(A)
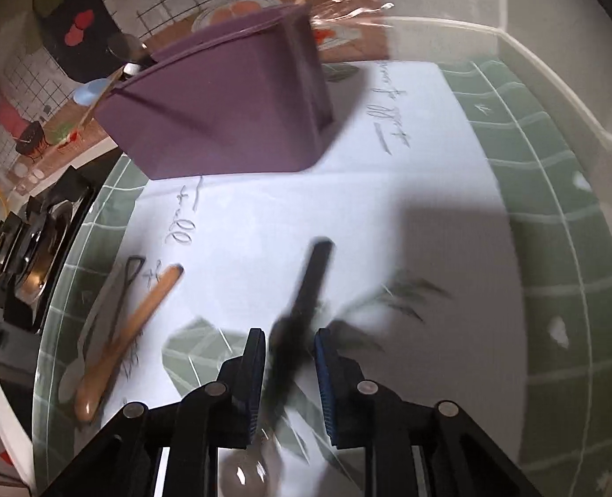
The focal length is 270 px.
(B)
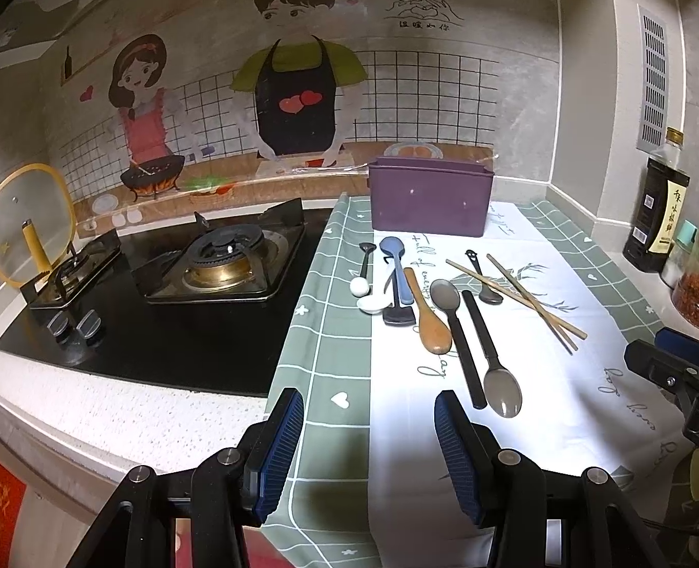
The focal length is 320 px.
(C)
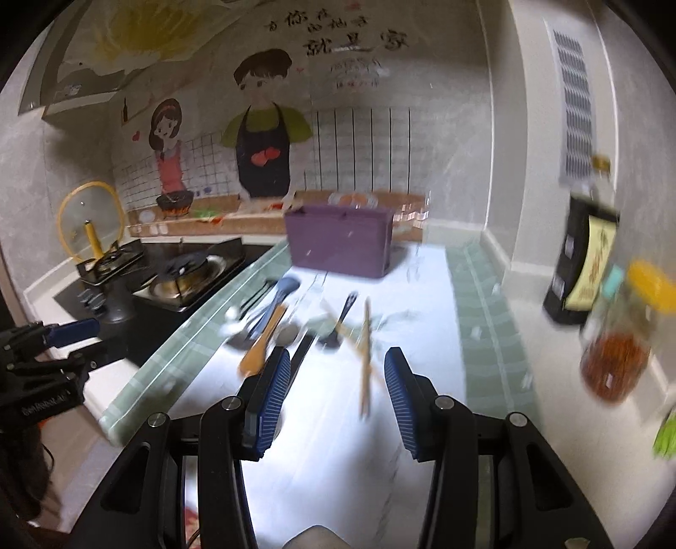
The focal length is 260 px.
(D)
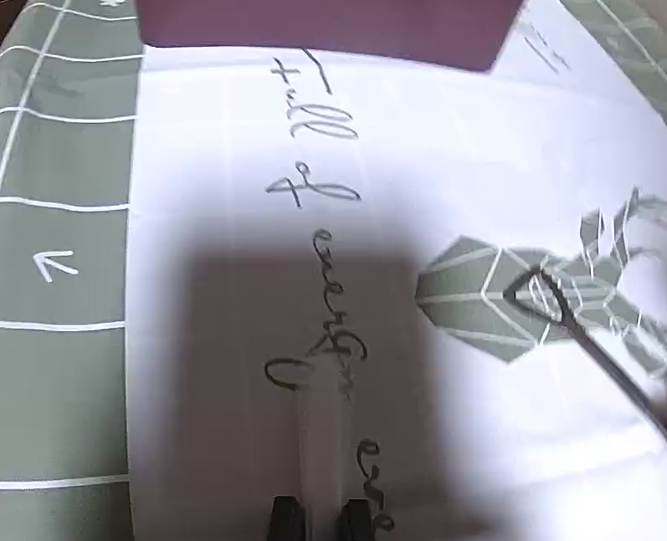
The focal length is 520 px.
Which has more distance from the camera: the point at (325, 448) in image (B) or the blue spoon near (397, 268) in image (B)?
The blue spoon near (397, 268) in image (B).
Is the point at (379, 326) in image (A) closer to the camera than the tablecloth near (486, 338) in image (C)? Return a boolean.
True
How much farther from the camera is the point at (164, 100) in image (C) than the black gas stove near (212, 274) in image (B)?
15.4 cm.
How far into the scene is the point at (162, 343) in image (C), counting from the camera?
31.0 cm.
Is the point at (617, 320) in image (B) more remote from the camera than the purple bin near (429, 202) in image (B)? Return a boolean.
False
